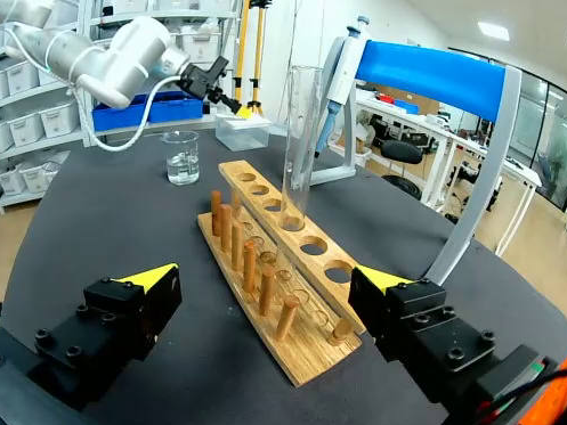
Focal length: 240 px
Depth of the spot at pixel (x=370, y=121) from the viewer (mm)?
I'd say 3044 millimetres.
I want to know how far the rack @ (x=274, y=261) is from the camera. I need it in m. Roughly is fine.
The depth is 0.26 metres.
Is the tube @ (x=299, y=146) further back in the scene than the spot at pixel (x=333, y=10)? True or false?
false
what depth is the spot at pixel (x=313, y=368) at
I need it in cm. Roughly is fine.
That's 16 centimetres.
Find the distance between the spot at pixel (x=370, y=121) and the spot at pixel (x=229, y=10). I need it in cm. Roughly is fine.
I get 240 centimetres.
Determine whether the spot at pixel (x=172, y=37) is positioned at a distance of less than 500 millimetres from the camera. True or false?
false
